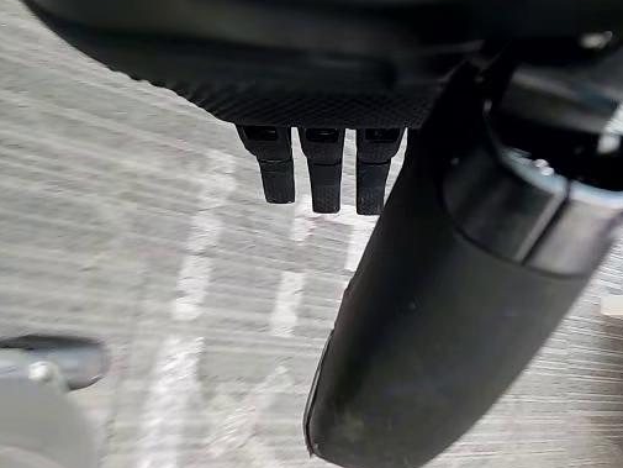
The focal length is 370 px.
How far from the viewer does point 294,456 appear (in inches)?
23.65

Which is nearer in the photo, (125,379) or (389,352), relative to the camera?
(389,352)

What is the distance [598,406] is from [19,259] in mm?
1197

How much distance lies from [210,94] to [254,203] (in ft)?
1.87

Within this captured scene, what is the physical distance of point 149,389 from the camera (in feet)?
1.79

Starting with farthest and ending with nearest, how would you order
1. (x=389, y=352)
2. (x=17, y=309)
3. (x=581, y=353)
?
1. (x=581, y=353)
2. (x=17, y=309)
3. (x=389, y=352)

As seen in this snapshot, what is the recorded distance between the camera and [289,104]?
7.0 cm

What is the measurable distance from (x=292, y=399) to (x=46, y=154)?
1.647 ft

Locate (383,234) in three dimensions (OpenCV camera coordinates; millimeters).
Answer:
(12, 0, 58)

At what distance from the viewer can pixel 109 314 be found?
0.54 meters

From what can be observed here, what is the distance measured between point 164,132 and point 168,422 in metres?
0.43

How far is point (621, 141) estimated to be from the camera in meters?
0.04

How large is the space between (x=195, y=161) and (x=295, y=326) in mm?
314

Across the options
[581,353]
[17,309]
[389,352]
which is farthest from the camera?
[581,353]

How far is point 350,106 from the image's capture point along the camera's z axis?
0.230ft

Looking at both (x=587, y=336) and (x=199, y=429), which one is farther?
(x=587, y=336)

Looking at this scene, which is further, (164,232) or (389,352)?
(164,232)

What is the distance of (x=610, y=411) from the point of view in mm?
848

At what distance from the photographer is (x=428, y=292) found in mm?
52

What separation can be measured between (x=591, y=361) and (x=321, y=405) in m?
1.08

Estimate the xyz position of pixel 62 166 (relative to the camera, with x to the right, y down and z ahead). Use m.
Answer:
(-0.332, -0.092, 0.532)

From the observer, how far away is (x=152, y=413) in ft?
1.78

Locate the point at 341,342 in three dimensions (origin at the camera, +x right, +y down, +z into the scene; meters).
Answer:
(0.006, 0.020, 0.069)
